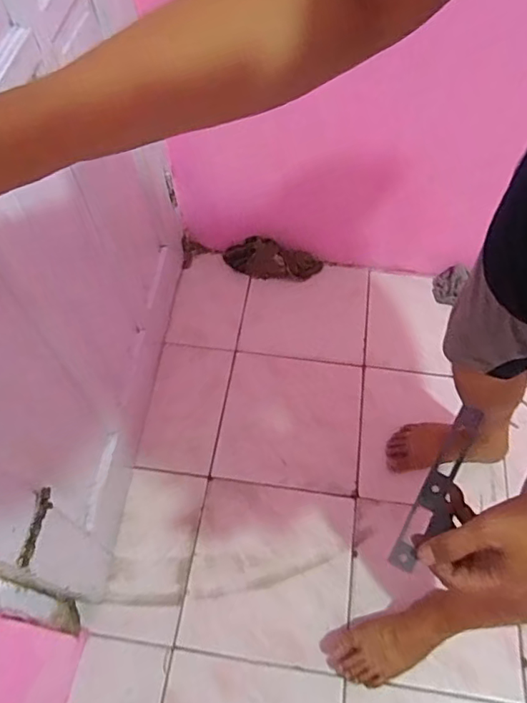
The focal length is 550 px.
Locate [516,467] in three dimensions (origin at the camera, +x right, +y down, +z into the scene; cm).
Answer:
(51.9, 22.8, 112.3)

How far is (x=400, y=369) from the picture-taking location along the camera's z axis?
1242mm

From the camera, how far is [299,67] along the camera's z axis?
322 mm

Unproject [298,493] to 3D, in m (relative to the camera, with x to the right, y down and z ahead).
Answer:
(0.074, 0.277, 1.121)

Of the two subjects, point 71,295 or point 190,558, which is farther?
point 190,558

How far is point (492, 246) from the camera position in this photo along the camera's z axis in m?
0.657

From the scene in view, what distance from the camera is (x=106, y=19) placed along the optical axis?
0.889 metres

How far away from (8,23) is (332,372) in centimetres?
90.3

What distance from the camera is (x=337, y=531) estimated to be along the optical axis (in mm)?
1075

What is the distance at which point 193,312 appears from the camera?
1.324 metres

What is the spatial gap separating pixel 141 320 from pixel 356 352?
49.5 centimetres

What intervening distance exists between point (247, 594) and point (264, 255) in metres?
0.746

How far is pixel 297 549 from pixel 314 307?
562mm

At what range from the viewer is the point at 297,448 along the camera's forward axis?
116.9cm

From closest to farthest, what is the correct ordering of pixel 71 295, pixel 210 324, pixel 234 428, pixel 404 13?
pixel 404 13
pixel 71 295
pixel 234 428
pixel 210 324

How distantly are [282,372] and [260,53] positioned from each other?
97.6 cm

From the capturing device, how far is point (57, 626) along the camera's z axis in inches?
37.05

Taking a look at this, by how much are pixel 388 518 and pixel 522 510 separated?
0.672 metres

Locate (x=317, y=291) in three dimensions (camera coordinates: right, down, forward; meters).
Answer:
(0.140, -0.160, 1.359)

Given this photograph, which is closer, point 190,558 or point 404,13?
point 404,13

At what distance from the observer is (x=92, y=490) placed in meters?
0.962

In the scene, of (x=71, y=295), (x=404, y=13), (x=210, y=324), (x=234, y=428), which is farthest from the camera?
(x=210, y=324)

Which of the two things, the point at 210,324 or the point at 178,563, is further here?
the point at 210,324
